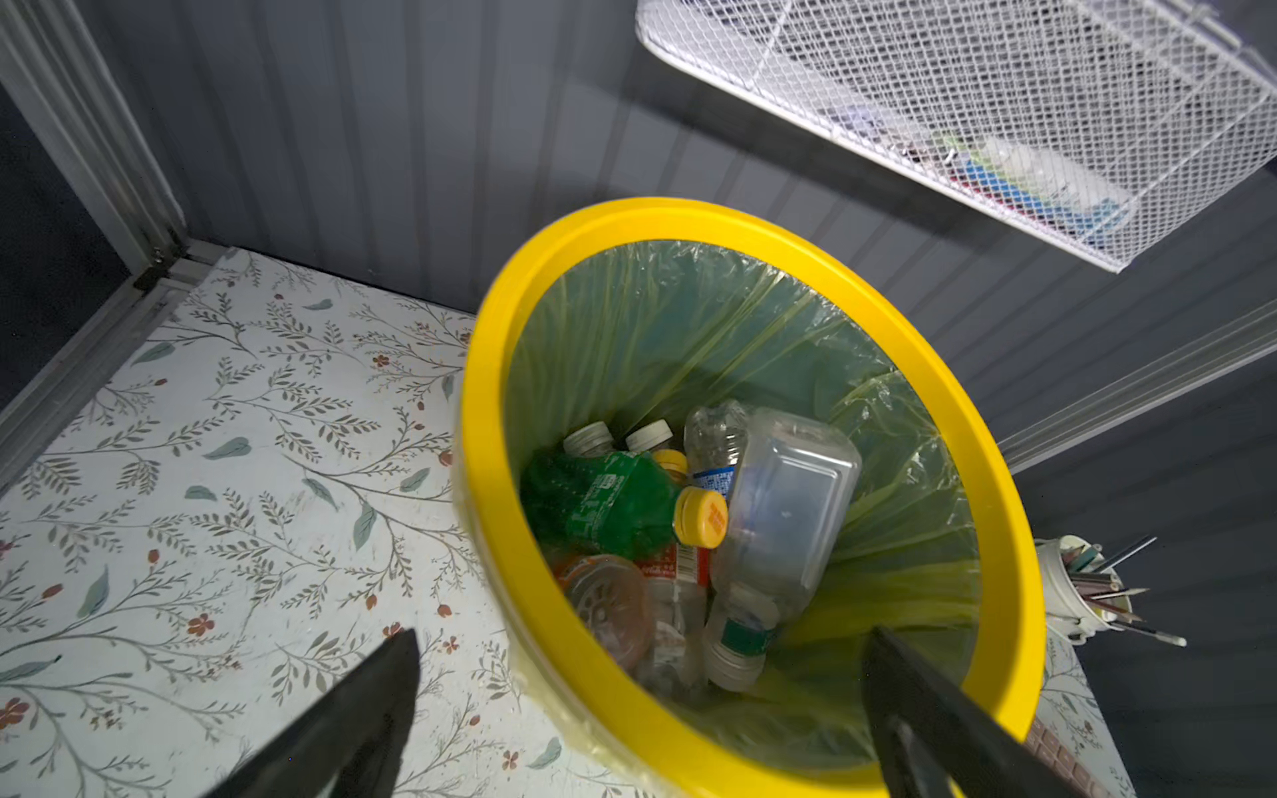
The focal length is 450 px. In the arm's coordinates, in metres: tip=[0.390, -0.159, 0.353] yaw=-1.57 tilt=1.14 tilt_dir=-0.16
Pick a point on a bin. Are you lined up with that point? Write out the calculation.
Bin: pixel (636, 735)
Spot straight below the gripper: (588, 685)
Offset right in the picture ≈ 0.014 m
Offset up in the picture ≈ -0.011 m
Picture right, in the arm's axes = (cos(yaw), sin(yaw)) = (cos(-1.57), sin(-1.57)) = (0.001, -1.000)
Picture up, in the arm's axes = (-sin(yaw), cos(yaw)) = (1.000, 0.001)
Move = offset right × picture right + offset up × picture up = 0.014 × (0.001, -1.000) + (-0.011) × (1.000, 0.001) = (-0.011, -0.014) m
Target = tip + move = (0.390, -0.159) + (-0.011, -0.014) = (0.379, -0.173) m
Length of the move = √((-0.011)² + (-0.014)²) = 0.018 m
Lined up (within 0.02 m)? 0.018 < 0.02, so yes
